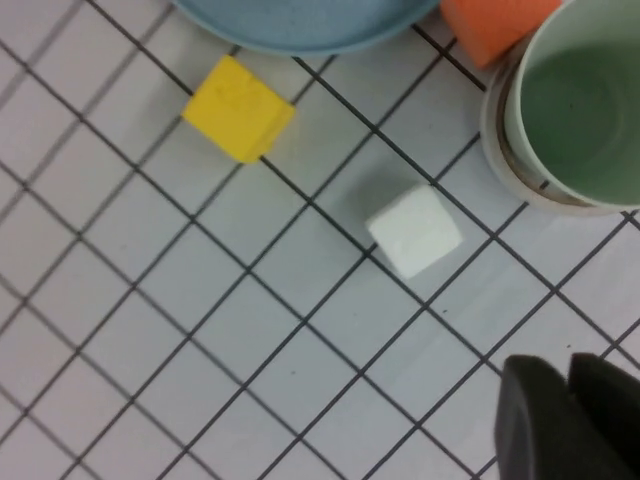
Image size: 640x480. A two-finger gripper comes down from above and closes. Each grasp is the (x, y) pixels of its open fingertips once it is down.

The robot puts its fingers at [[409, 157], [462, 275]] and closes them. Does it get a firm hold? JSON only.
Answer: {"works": true}

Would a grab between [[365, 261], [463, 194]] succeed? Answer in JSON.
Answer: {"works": true}

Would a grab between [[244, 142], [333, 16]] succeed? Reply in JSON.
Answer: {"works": false, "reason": "finger_hits_object"}

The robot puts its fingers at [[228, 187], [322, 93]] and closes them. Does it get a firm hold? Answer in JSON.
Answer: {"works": true}

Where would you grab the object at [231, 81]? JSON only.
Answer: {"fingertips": [[217, 166], [289, 75]]}

